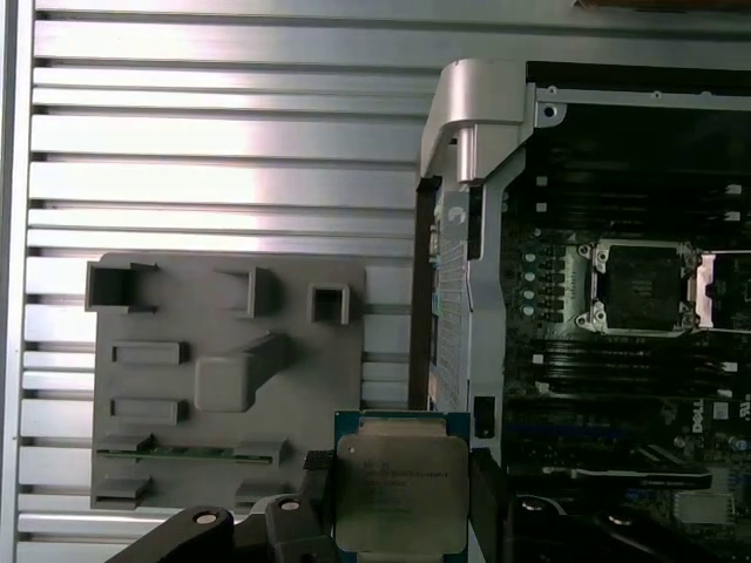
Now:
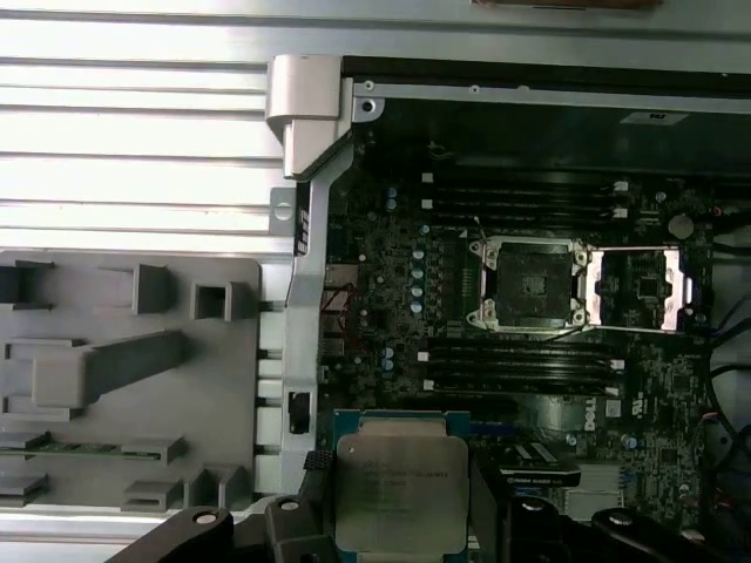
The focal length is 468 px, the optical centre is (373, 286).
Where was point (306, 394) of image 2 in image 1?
[491, 399]
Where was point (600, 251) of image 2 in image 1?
[711, 254]
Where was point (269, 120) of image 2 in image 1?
[447, 124]
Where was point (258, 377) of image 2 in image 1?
[362, 379]
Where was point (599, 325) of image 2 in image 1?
[709, 327]
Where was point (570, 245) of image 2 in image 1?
[679, 248]
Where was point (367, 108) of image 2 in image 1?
[549, 113]
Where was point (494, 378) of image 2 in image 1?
[603, 380]
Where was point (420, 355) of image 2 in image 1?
[535, 358]
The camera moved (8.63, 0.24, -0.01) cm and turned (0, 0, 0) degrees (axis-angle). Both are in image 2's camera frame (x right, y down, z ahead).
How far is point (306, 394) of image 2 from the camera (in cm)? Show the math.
Same point in image 1: (491, 399)
Lens distortion: small
Without the rotation = (491, 399) rotated by (0, 0, 0) degrees = (491, 399)
Disparity in x = 491 - 306 = 185 px
Pixels from centre = 491 - 373 = 118 px
Depth = (focal length × move right - pixels from centre × move ahead) / disparity = (468 × 8.63 - 118 × (-0.01)) / 185 = (4038.84 - (-1.18)) / 185 = 4040.02 / 185 = 21.8 cm
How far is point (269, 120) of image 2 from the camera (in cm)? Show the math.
Same point in image 1: (447, 124)
Lens distortion: small
Without the rotation = (447, 124) rotated by (0, 0, 0) degrees = (447, 124)
Disparity in x = 447 - 269 = 178 px
Pixels from centre = 447 - 373 = 74 px
Depth = (focal length × move right - pixels from centre × move ahead) / disparity = (468 × 8.63 - 74 × (-0.01)) / 178 = (4038.84 - (-0.74)) / 178 = 4039.58 / 178 = 22.7 cm
